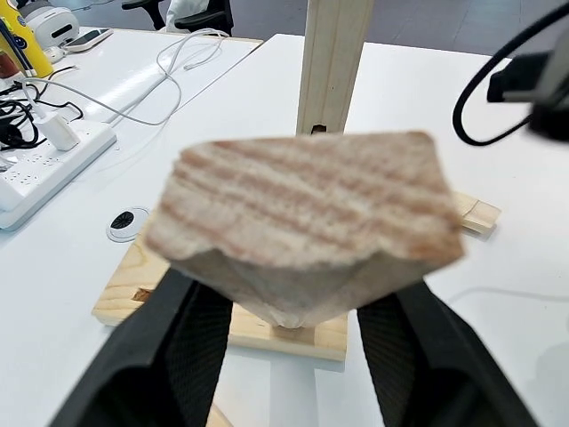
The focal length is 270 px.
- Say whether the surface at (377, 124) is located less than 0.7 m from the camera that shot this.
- yes
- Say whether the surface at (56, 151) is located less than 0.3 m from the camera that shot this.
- no
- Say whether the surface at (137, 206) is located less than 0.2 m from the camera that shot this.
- no
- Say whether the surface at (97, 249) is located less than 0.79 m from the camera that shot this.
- yes
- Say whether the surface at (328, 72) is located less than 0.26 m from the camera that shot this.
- yes
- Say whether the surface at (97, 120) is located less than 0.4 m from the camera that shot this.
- no
